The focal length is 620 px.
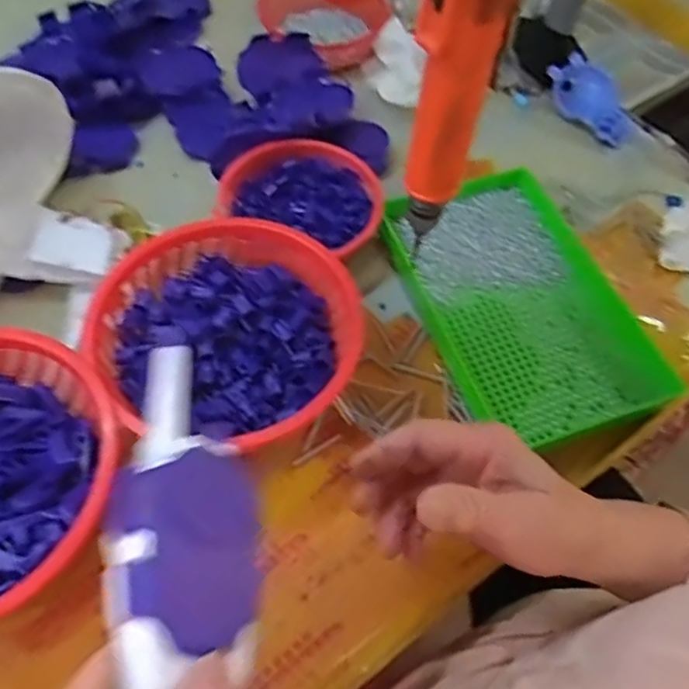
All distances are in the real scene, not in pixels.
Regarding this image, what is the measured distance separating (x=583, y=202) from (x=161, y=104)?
0.413m

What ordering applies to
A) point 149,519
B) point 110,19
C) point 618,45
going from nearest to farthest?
point 149,519 < point 110,19 < point 618,45

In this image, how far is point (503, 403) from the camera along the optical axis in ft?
1.540

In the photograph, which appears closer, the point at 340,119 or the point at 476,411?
the point at 476,411

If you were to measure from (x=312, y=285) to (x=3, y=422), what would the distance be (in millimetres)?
232

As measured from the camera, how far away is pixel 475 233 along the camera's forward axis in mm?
542

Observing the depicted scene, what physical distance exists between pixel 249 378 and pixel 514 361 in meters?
0.205

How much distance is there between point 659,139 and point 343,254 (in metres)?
0.352

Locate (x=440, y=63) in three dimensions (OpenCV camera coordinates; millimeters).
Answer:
(46, -135, 299)

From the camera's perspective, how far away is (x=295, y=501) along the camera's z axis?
432 mm

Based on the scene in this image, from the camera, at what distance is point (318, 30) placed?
0.684 m

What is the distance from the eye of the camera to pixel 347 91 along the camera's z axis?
1.984 ft

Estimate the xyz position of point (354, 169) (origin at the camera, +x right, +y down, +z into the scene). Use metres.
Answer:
(0.009, -0.153, 0.546)

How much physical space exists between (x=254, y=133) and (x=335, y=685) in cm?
41.9

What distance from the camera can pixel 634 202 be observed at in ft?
1.970

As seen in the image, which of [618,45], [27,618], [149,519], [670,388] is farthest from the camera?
[618,45]

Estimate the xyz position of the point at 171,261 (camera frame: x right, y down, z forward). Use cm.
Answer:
(-13.4, -6.4, 48.5)

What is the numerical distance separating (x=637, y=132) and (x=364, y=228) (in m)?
0.318

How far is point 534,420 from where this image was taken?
18.24 inches

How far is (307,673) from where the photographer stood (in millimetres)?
379

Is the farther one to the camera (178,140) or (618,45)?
(618,45)

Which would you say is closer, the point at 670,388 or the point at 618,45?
the point at 670,388

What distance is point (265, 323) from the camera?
0.462m
